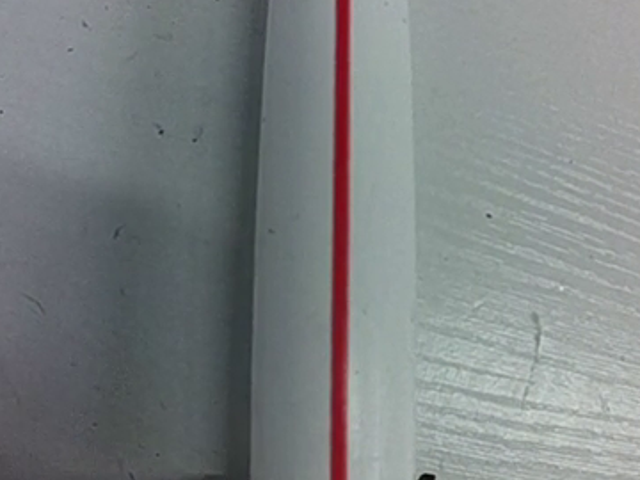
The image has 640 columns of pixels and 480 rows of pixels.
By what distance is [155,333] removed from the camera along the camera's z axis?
0.105 m

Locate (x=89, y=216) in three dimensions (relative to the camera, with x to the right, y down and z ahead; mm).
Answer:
(-43, -4, 108)

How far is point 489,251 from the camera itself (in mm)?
110

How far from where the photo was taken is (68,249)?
0.107m

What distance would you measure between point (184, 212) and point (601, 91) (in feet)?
0.294

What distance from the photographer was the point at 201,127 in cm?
11.2

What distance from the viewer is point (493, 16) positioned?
0.119 metres

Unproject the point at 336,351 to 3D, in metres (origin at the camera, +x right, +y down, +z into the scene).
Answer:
(0.003, 0.017, 0.093)

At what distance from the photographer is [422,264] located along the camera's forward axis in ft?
0.358

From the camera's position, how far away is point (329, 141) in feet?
0.344

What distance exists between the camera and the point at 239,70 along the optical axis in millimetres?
115

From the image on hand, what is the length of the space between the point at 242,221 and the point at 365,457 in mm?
47

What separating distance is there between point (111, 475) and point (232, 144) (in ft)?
0.214

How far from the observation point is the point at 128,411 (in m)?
0.102

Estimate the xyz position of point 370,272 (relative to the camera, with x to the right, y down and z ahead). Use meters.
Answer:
(0.008, 0.005, 0.099)

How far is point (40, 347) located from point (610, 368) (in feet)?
0.355

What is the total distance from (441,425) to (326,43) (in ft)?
0.241

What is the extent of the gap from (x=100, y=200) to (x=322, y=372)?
5.3 cm
